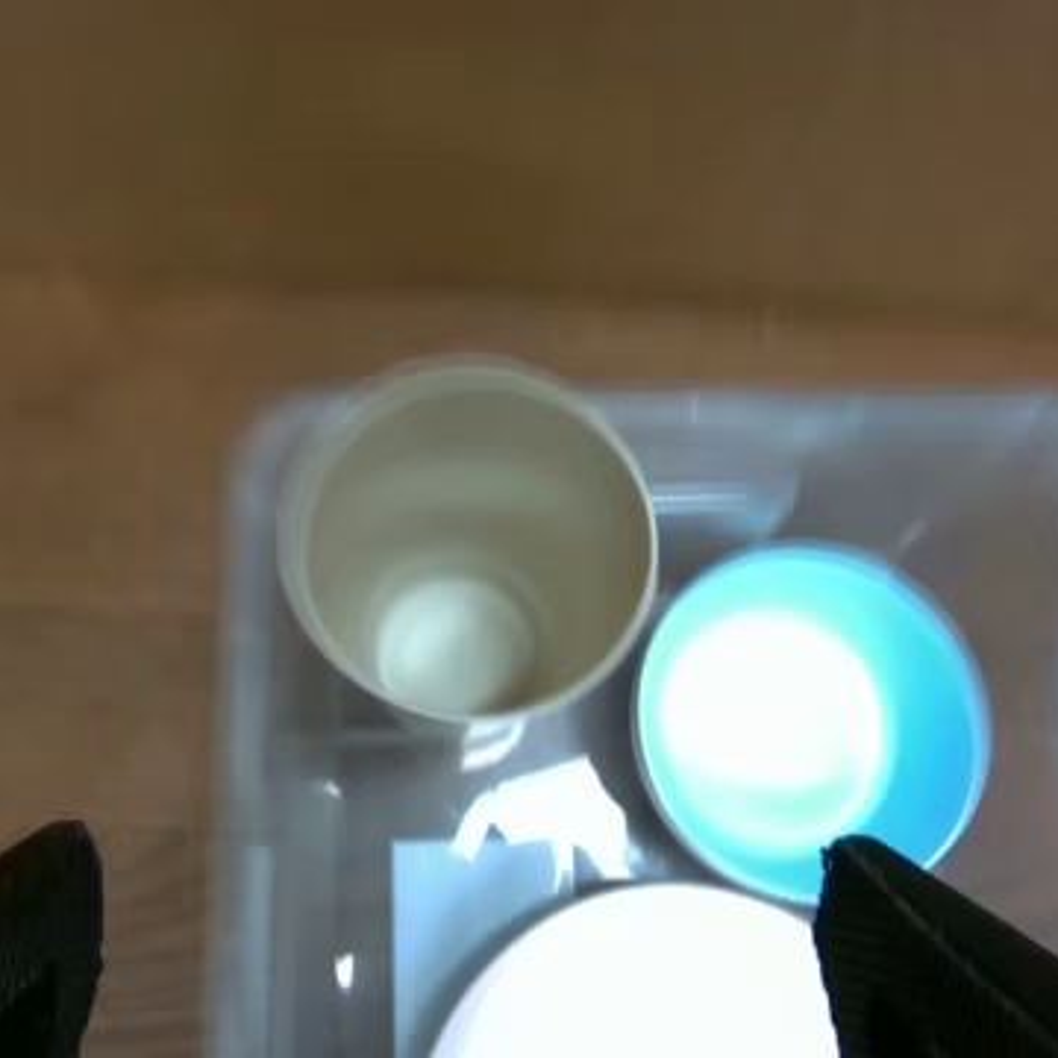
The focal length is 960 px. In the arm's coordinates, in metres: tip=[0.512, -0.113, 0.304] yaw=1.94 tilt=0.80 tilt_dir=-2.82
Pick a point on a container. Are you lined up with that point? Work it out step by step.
Container: at (409, 839)
Where the gripper would land if it went straight down: (421, 868)
Offset right in the picture: about -0.005 m
Offset up in the picture: about 0.012 m
Picture right, in the arm's axes = (cos(yaw), sin(yaw)) = (cos(1.94), sin(1.94)) = (-0.361, 0.933)
Picture up, in the arm's axes = (-sin(yaw), cos(yaw)) = (-0.933, -0.361)
Move = offset right * picture right + offset up * picture up = -0.005 * (-0.361, 0.933) + 0.012 * (-0.933, -0.361) = (-0.009, -0.009) m
Target = tip + move = (0.512, -0.113) + (-0.009, -0.009) = (0.503, -0.122) m
Length of the move = sqrt((-0.009)^2 + (-0.009)^2) = 0.013 m
Lined up (within 0.02 m)? 0.013 < 0.02, so yes
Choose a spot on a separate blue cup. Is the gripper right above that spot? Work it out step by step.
Separate blue cup: at (812, 730)
Where the gripper would land if it went straight down: (421, 868)
Offset right in the picture: about 0.149 m
Offset up in the picture: about 0.053 m
Picture right, in the arm's axes = (cos(yaw), sin(yaw)) = (cos(1.94), sin(1.94)) = (-0.361, 0.933)
Picture up, in the arm's axes = (-sin(yaw), cos(yaw)) = (-0.933, -0.361)
Move = offset right * picture right + offset up * picture up = 0.149 * (-0.361, 0.933) + 0.053 * (-0.933, -0.361) = (-0.103, 0.120) m
Target = tip + move = (0.512, -0.113) + (-0.103, 0.120) = (0.409, 0.007) m
Length of the move = sqrt((-0.103)^2 + 0.120^2) = 0.158 m
Lined up (within 0.02 m)? 0.158 >= 0.02, so no
